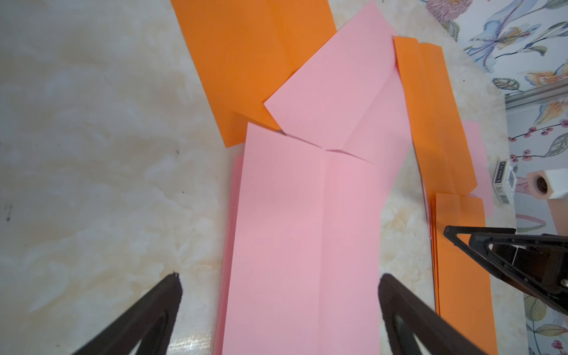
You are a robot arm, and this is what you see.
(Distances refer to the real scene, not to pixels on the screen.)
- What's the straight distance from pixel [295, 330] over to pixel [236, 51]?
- Close to 0.27 m.
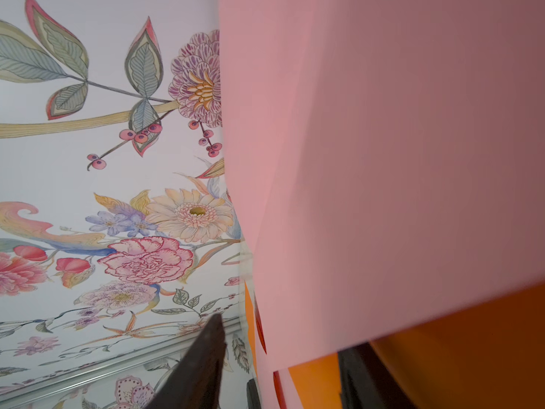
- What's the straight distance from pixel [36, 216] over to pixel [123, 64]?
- Close to 0.21 m.
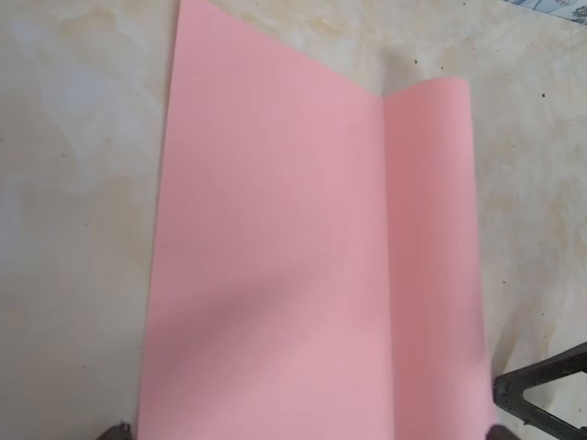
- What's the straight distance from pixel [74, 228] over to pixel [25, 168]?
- Close to 0.02 m.
